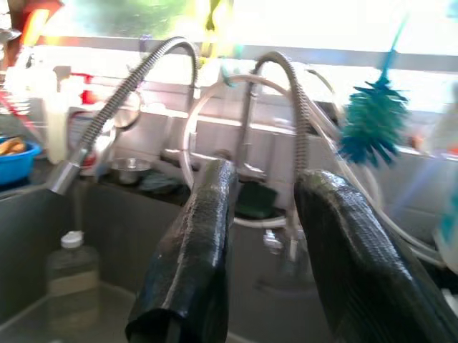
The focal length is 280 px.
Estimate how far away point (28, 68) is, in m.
0.62
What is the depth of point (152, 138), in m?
0.55
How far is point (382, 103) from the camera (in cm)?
27.0
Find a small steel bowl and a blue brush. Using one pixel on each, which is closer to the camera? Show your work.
Small steel bowl: at (131, 169), depth ≈ 52.6 cm
Blue brush: at (377, 112), depth ≈ 27.0 cm
Compare the depths: 27.0 < 52.6
Closer: blue brush
